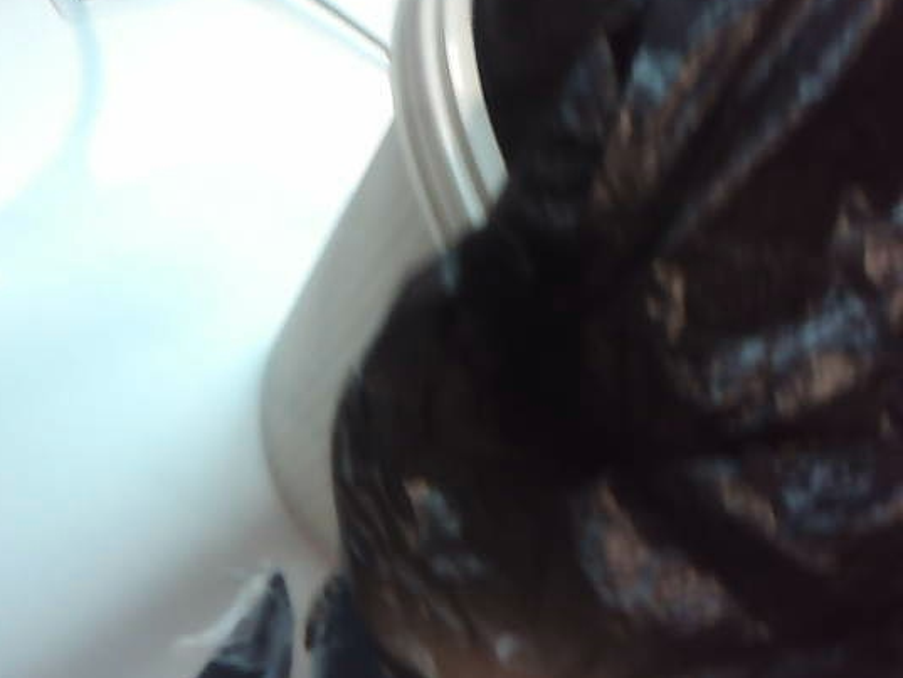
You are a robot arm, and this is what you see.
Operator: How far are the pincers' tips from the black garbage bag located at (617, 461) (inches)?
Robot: 2.5
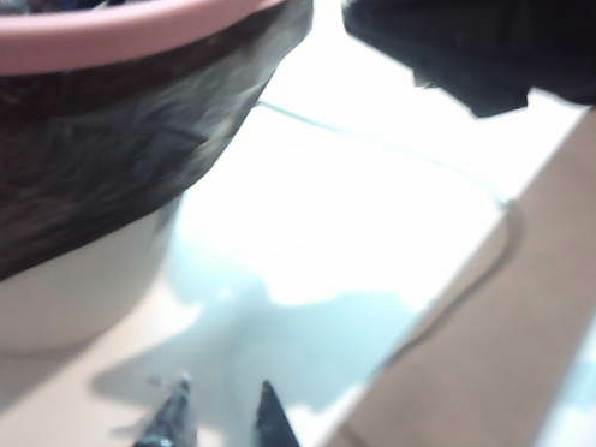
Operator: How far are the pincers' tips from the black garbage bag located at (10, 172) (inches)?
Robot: 4.3
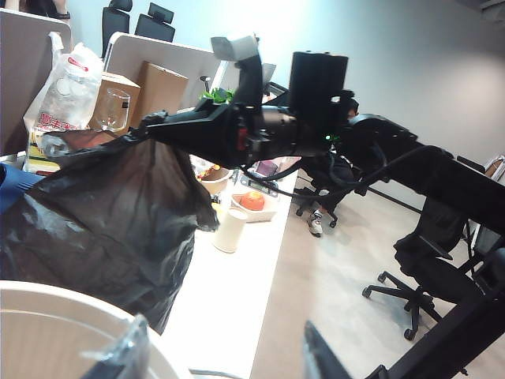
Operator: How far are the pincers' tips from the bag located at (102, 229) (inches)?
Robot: 12.5
